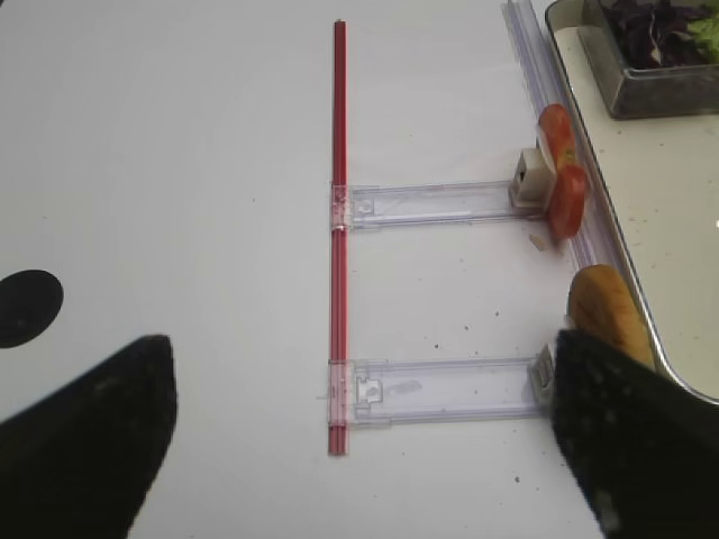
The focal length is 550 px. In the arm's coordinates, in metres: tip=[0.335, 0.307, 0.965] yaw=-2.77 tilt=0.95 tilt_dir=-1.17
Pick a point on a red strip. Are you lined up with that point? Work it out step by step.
Red strip: at (338, 311)
Where the gripper would land if lowered straight down: (374, 511)
Offset right in the picture ≈ -0.021 m
Offset up in the picture ≈ 0.119 m
Picture right, in the arm's axes = (cos(yaw), sin(yaw)) = (cos(-2.77), sin(-2.77)) = (-0.932, -0.363)
Picture up, in the arm's axes = (-sin(yaw), cos(yaw)) = (0.363, -0.932)
Move = offset right × picture right + offset up × picture up = -0.021 × (-0.932, -0.363) + 0.119 × (0.363, -0.932) = (0.063, -0.103) m
New position = tip + move = (0.335, 0.307) + (0.063, -0.103) = (0.398, 0.204) m
Distance to move = √(0.063² + (-0.103)²) = 0.121 m
Lined up (within 0.02 m)? 0.121 ≥ 0.02, so no
